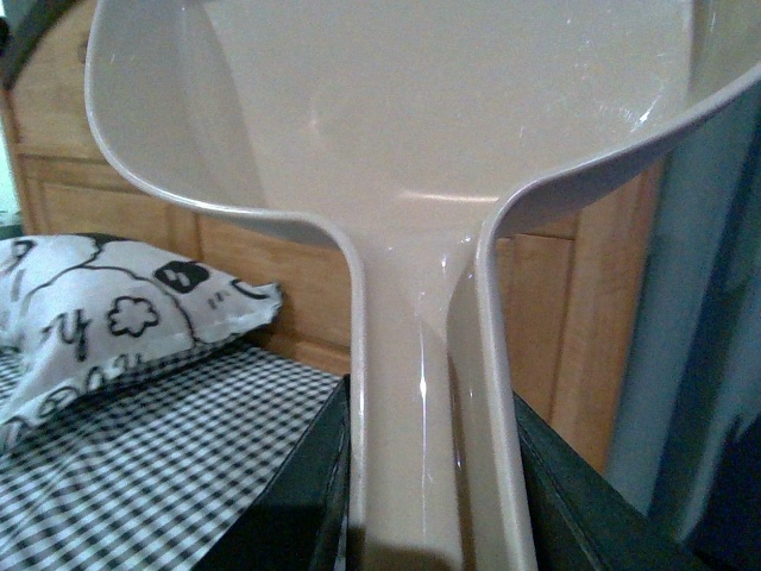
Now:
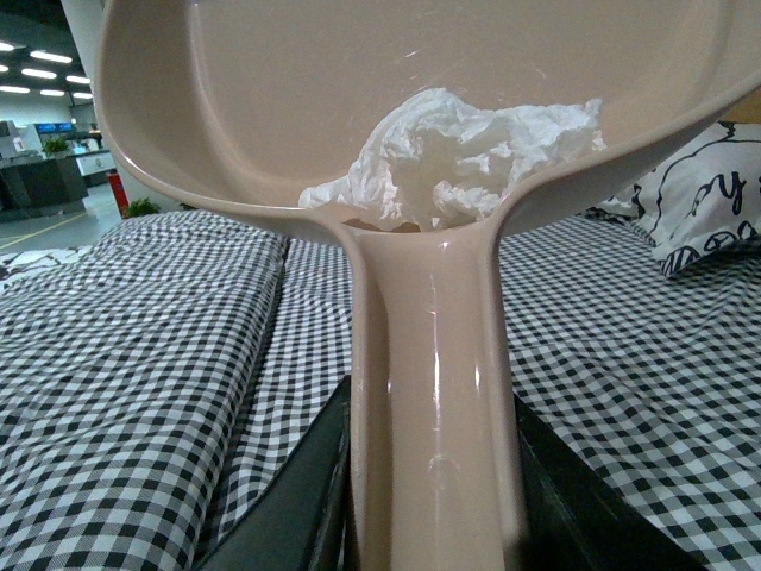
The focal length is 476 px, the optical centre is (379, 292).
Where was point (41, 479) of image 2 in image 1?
out of view
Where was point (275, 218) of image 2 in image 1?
moved
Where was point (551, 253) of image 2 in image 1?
hidden
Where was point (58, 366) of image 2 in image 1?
out of view
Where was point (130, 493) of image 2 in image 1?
out of view
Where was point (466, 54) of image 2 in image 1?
hidden
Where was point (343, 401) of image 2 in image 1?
on the gripper
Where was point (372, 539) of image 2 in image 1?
moved
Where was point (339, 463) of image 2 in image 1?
on the gripper
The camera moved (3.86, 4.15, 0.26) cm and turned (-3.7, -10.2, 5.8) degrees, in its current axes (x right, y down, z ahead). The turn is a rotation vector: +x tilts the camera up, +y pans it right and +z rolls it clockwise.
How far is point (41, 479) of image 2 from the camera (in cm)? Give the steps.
Same point in image 1: out of view, so can't triangulate
Estimated depth ≈ 36.5 cm
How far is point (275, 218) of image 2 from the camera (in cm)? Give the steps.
Same point in image 1: it moved, so can't triangulate
Estimated depth ≈ 10.2 cm
